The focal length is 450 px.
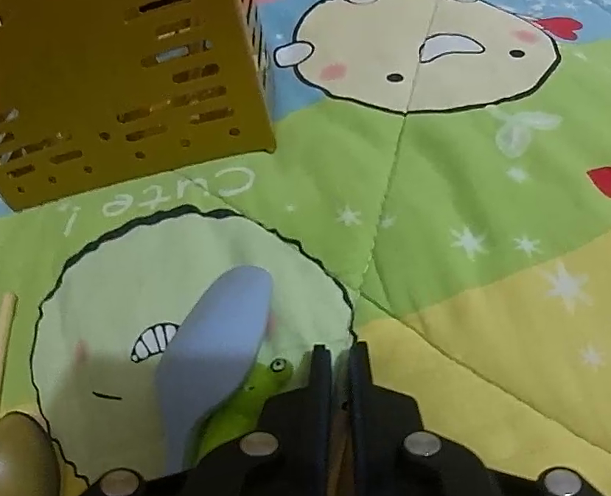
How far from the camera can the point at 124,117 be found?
17.8cm

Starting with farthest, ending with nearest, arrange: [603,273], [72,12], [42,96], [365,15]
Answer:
[365,15]
[42,96]
[72,12]
[603,273]

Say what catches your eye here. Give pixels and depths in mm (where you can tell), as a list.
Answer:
- gold slotted utensil holder [100, 49]: 152 mm
- green frog-topped utensil [262, 388]
- blue spoon [218, 344]: 122 mm

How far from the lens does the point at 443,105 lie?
18.1 cm

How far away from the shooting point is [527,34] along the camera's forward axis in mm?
205

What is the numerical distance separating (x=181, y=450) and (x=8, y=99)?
0.162 meters

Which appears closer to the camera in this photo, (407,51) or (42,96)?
(42,96)

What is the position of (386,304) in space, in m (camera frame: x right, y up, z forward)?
(0.024, -0.017, 0.133)

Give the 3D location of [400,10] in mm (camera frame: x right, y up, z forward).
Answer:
(55, 141, 239)

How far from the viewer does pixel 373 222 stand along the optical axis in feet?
0.502

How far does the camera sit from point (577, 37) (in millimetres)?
198

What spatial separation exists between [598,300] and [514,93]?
104 mm

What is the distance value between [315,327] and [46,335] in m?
0.101

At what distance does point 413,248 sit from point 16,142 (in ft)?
0.595

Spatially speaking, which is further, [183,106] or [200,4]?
[183,106]

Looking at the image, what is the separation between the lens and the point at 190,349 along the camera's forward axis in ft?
0.408

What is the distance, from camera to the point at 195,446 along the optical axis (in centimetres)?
10.9

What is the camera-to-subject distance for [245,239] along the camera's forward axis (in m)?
0.160
